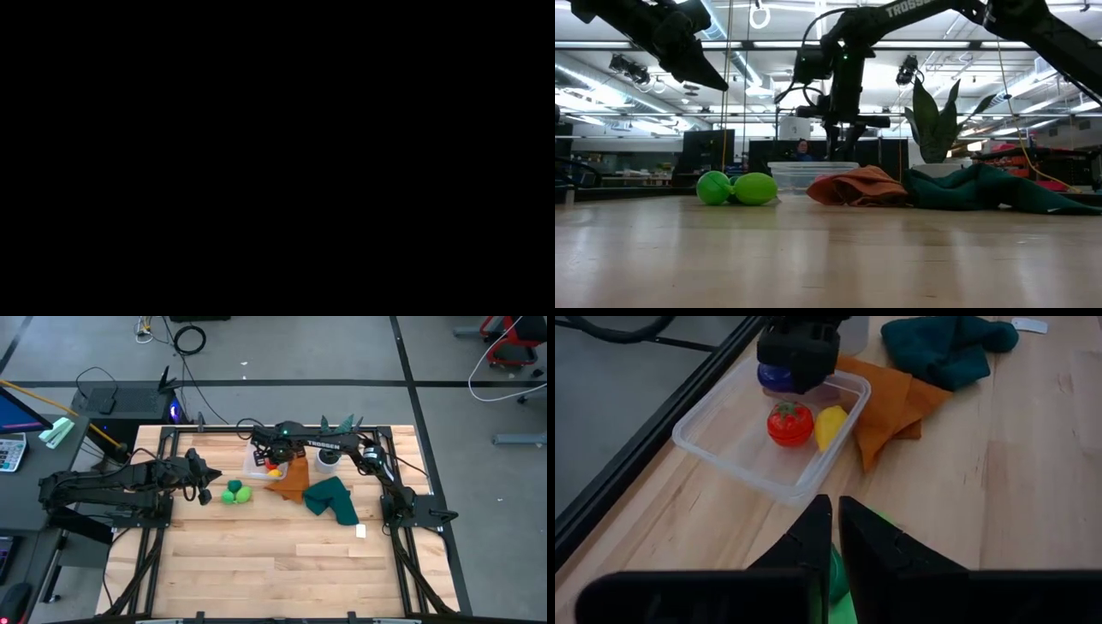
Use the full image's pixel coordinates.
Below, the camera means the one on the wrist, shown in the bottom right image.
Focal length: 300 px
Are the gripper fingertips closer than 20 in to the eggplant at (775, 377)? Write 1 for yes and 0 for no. 1
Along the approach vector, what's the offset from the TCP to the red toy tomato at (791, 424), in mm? Roughly 231 mm ahead of the tips.
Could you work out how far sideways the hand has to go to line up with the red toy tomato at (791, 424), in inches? Estimate: 1.1 in left.
